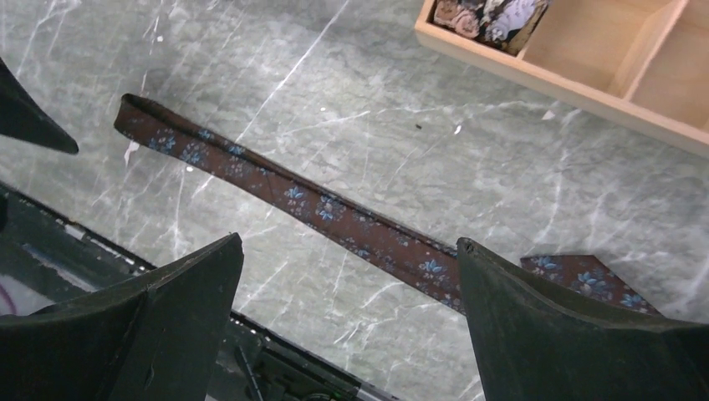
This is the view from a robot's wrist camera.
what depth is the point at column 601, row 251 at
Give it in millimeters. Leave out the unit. 311
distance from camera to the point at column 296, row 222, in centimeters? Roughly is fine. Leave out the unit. 38
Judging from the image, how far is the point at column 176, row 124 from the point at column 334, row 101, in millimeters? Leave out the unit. 182
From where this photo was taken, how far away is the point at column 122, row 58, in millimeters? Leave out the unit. 406
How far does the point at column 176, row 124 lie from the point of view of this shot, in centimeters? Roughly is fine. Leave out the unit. 40
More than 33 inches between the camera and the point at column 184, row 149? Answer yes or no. No.
